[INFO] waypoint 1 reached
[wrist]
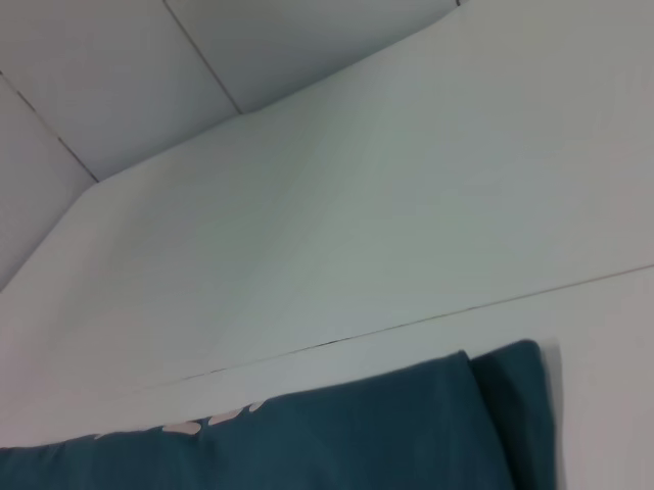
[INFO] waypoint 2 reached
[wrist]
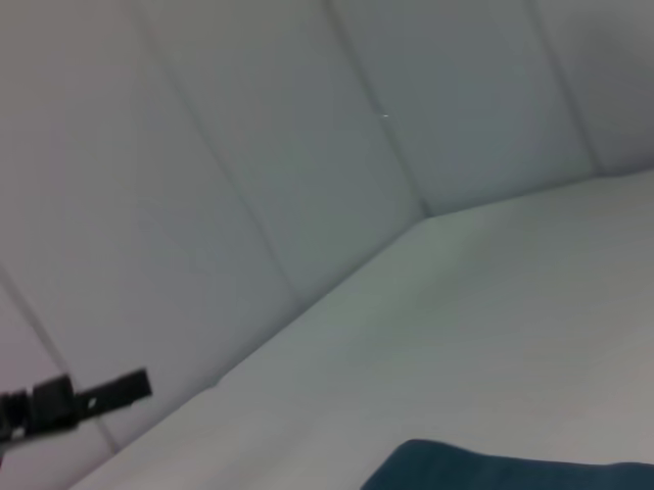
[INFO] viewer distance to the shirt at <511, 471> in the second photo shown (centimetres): 45.6
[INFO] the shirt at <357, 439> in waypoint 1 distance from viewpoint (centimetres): 37.7
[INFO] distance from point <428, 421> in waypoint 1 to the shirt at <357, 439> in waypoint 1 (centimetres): 4.8
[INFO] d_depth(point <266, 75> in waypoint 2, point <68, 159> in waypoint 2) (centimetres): 20.6
